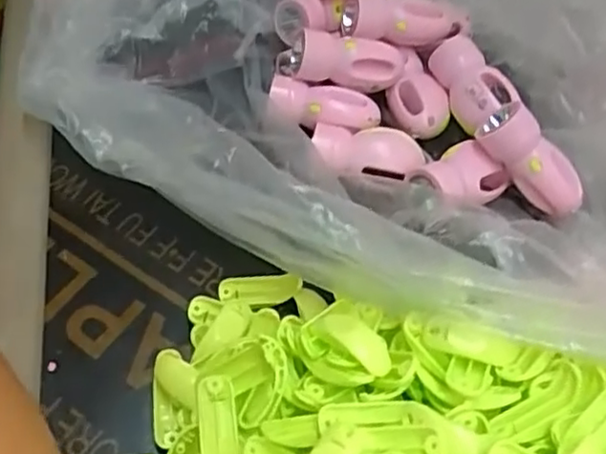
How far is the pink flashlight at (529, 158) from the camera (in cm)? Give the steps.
Edge pixels: (492, 113), (577, 209)
Physical size: about 6.9 cm
Size in the image = sqrt((577 - 492)^2 + (209 - 113)^2) = 128 px
Focal length: about 670 px
Distance = focal length * physical size / size in the image = 670 * 6.9 / 128 = 36.1 cm
